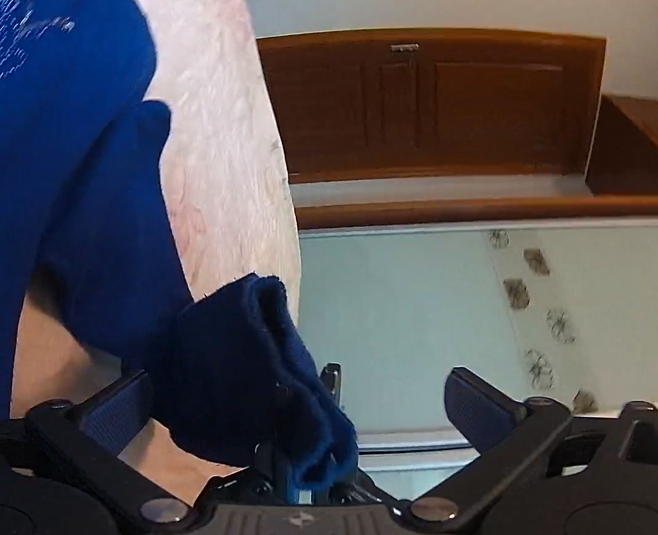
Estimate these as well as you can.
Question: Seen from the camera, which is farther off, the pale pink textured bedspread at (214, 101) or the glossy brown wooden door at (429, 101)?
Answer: glossy brown wooden door

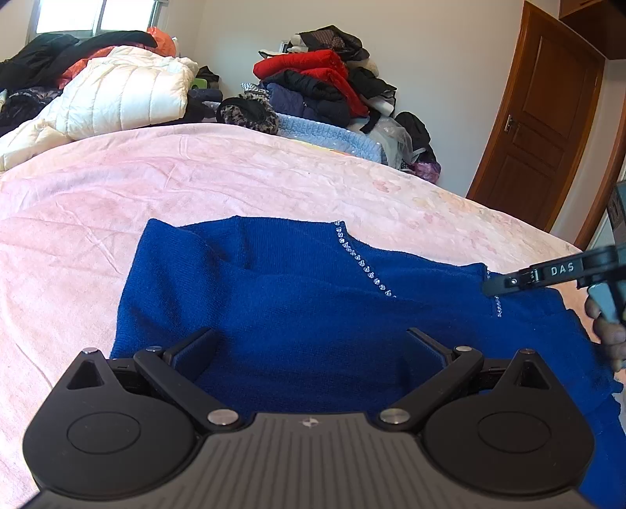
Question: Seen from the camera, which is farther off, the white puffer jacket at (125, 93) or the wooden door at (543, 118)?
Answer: wooden door

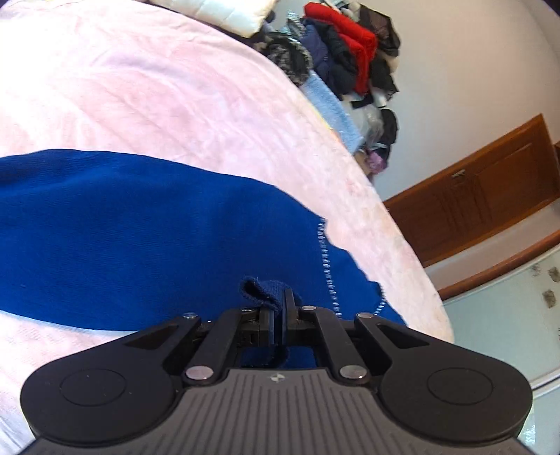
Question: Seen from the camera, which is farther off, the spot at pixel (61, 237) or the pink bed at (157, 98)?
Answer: pink bed at (157, 98)

